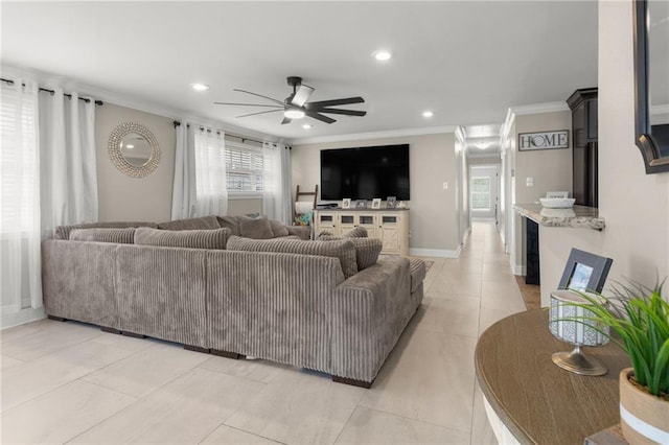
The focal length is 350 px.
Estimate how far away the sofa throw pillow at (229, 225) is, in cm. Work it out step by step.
Edge pixels: (216, 216), (240, 235)
Physical size: about 44.9 cm
Apparent size = sqrt((240 - 216)^2 + (235 - 216)^2) = 31 px
Distance from the camera = focal length * physical size / apparent size = 350 * 44.9 / 31 = 506.9 cm
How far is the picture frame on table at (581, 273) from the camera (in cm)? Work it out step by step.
Edge pixels: (564, 268), (606, 280)
Physical size: about 13.1 cm
Apparent size = sqrt((606 - 564)^2 + (280 - 268)^2) = 44 px
Distance from the camera = focal length * physical size / apparent size = 350 * 13.1 / 44 = 104.2 cm
